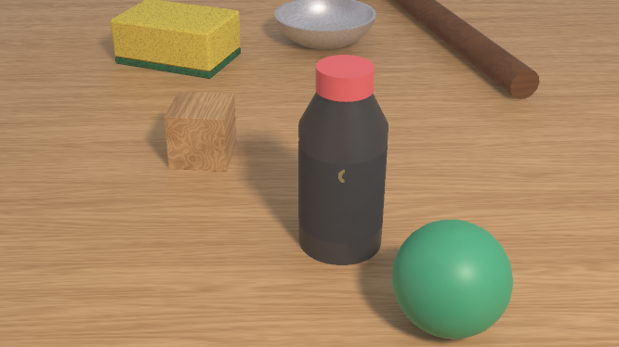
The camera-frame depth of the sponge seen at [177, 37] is 64 centimeters.
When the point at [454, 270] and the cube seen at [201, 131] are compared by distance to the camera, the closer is the point at [454, 270].
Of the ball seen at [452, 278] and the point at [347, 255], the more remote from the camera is the point at [347, 255].
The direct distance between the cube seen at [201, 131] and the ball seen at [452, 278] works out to 22 centimeters.
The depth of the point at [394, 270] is 37 centimeters.
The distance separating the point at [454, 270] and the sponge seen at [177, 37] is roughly 37 centimeters.
